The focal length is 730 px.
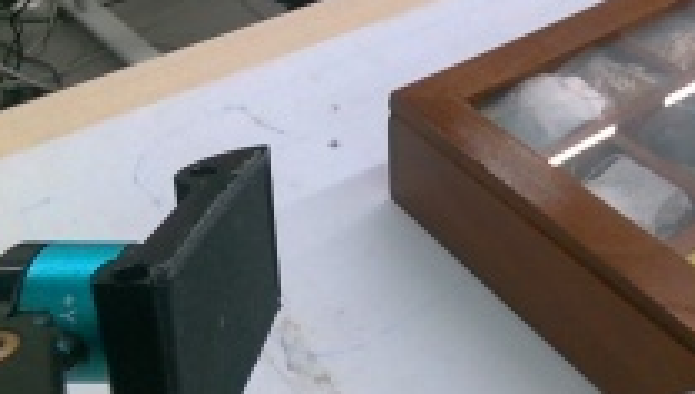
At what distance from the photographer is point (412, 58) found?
44.6 centimetres

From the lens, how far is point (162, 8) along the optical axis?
1.908 meters

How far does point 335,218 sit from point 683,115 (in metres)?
0.165

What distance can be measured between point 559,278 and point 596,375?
0.040 m

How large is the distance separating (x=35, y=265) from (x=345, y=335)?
0.216 meters

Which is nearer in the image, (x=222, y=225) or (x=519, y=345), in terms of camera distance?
(x=222, y=225)

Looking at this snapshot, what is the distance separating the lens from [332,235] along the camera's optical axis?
335 mm

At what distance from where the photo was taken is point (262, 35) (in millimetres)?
487

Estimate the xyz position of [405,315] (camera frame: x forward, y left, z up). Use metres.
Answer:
(0.298, -0.025, -0.049)

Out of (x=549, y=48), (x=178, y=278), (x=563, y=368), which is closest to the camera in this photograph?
(x=178, y=278)

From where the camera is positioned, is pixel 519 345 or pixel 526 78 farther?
pixel 526 78

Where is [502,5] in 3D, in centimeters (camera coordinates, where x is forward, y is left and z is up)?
(49.6, -11.0, 13.5)

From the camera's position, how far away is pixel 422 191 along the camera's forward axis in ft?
1.047

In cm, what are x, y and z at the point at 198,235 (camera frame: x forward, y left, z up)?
(8.4, 1.6, -0.4)

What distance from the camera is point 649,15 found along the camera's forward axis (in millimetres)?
362

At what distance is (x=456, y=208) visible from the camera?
300mm

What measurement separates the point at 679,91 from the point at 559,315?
0.129 meters

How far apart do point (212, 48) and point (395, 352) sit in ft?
0.877

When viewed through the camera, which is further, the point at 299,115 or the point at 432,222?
the point at 299,115

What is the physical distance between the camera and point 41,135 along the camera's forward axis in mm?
412

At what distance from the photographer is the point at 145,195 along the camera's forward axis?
1.190 ft

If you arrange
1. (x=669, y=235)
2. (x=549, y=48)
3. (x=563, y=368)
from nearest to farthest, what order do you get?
(x=669, y=235) < (x=563, y=368) < (x=549, y=48)

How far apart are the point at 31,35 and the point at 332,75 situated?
1605 millimetres
